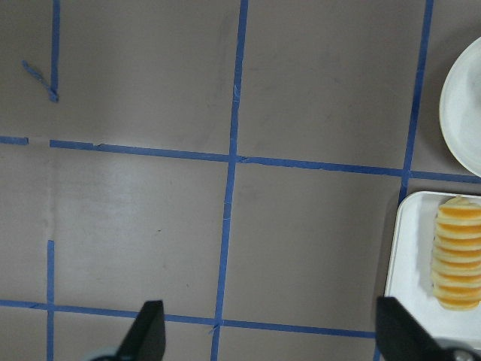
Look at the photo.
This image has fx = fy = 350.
**Question:** Tell me how far the end effector's fingertips are from the plate at [408, 283]. Tell me briefly.
**Answer:** It measures 41.1 centimetres.

**Question:** Right or left: which way to slide the gripper toward the bread at [456, 250]? Tell me briefly.
**Answer:** I'd say right.

**Question:** Estimate how much forward motion is left before the fingertips draw even with the bread at [456, 250]. Tell me briefly.
**Answer:** The bread at [456, 250]: 28.7 centimetres.

